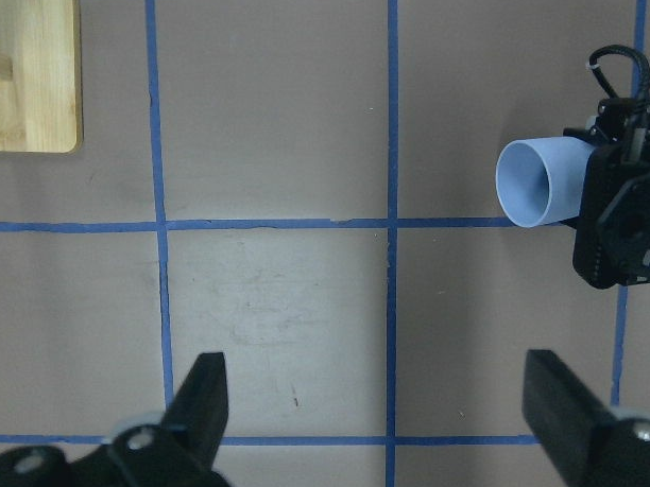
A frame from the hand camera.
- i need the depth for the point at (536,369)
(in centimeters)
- Approximately 13.3 centimeters
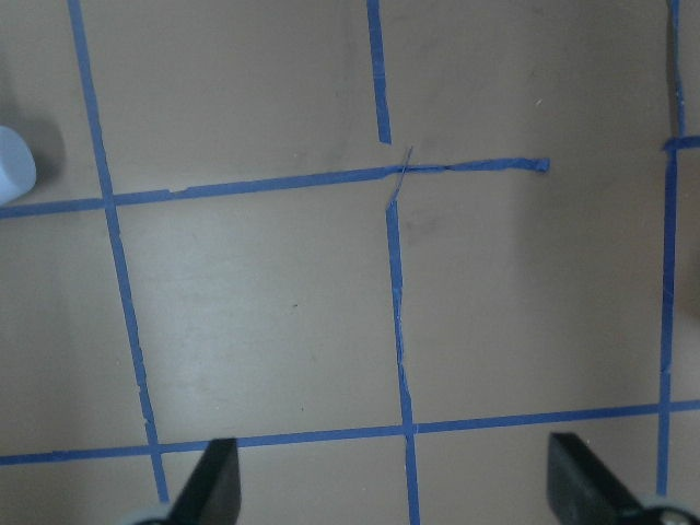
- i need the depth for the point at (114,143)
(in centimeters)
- Approximately 43.7 centimeters
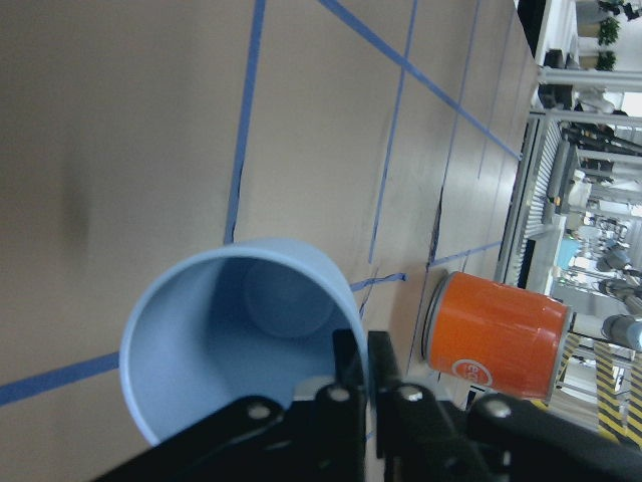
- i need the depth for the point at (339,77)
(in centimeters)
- Approximately 38.7 centimeters
